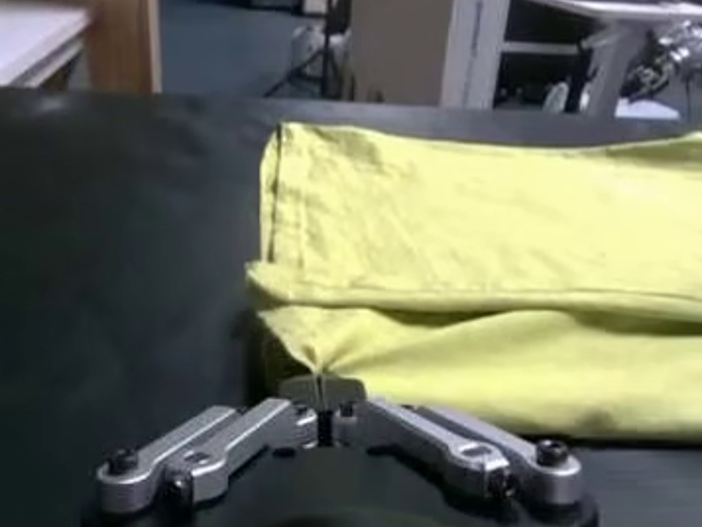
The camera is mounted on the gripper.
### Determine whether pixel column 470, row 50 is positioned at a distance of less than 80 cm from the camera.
no

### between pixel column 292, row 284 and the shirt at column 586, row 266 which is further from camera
The shirt at column 586, row 266 is further.

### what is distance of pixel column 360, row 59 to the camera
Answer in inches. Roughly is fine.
I'd estimate 68 in.

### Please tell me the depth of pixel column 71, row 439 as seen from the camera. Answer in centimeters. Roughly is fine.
Depth: 22 cm.

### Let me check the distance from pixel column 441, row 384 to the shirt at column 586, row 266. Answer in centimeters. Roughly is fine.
Best guess: 15 cm.

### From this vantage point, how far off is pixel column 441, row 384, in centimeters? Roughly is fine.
26 cm from the camera.

